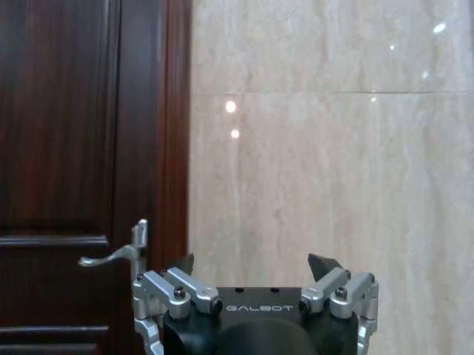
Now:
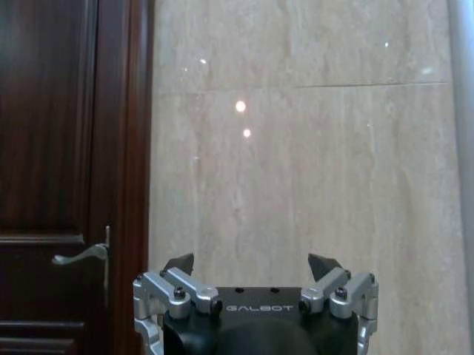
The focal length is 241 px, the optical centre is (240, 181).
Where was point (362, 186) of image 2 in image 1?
[396, 187]
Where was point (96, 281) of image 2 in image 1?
[121, 284]
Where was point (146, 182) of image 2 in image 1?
[188, 182]
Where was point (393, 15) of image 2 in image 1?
[423, 28]
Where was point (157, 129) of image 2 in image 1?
[196, 129]
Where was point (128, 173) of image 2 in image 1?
[168, 173]
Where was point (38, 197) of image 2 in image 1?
[56, 197]
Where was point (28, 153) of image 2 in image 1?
[44, 150]
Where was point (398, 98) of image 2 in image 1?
[428, 106]
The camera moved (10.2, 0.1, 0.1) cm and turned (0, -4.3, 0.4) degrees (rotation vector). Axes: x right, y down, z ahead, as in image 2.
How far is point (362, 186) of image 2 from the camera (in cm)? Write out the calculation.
Same point in image 1: (396, 187)
Lens distortion: small
With the camera's turn undone = (396, 187) rotated by (0, 4.3, -0.4) degrees = (423, 186)
Shift in x = 423 - 362 = 61 px
Pixels from centre = 423 - 240 = 183 px
Depth = (focal length × move right - pixels from centre × move ahead) / shift = (241 × 10.2 - 183 × 0.1) / 61 = (2458.2 - 18.3) / 61 = 2439.9 / 61 = 40.0 cm
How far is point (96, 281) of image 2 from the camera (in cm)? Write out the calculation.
Same point in image 1: (121, 284)
Lens distortion: small, but non-square pixels can throw off triangulation
Depth by eye ≈ 51.5 cm
